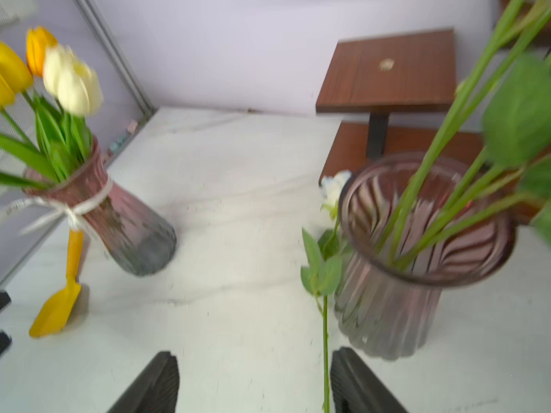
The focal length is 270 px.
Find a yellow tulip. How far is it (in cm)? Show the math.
Location: (42, 40)
Opposite edges: (28, 67), (46, 29)
Apparent size = √((46 - 28)² + (67 - 29)²) = 42 px
Physical size ≈ 4.1 cm
Depth = focal length × physical size / apparent size = 270 × 4.1 / 42 = 26.4 cm
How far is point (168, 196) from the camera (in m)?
0.56
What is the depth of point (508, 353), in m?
0.28
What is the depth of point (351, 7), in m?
0.40
